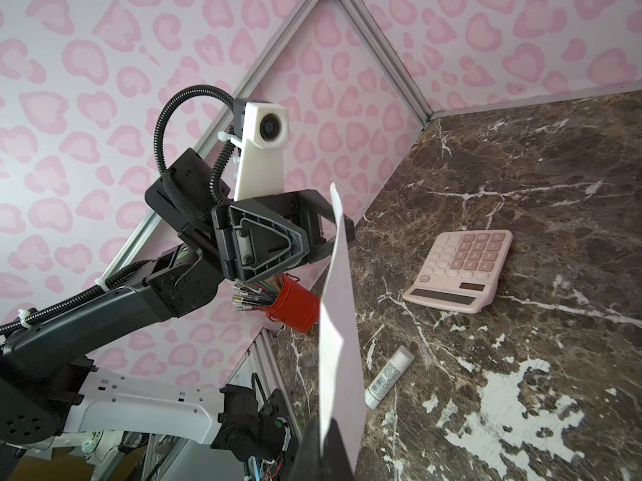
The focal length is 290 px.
80mm of clearance, enough for the pink calculator?
Answer:
No
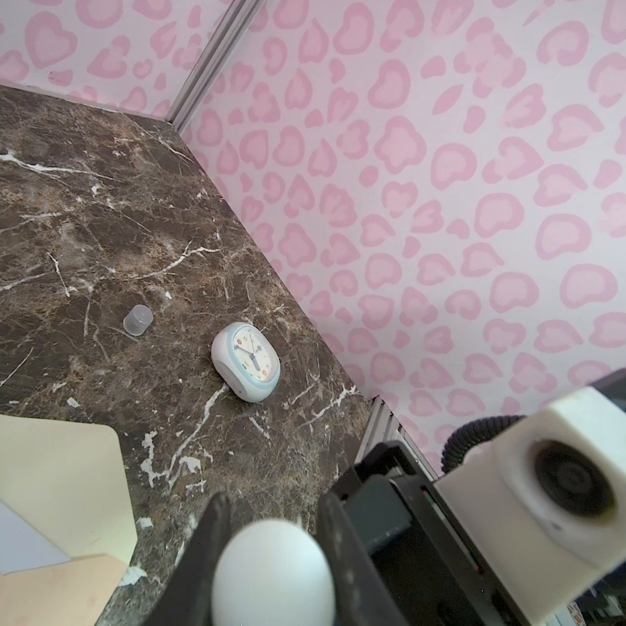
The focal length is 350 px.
50mm of clearance, enough for the small white clock?
Answer:
No
